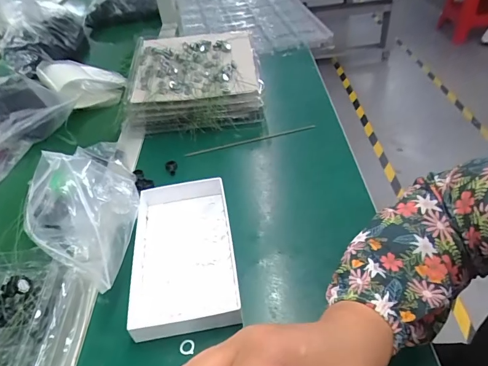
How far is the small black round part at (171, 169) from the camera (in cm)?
48.2
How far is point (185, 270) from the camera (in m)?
0.365
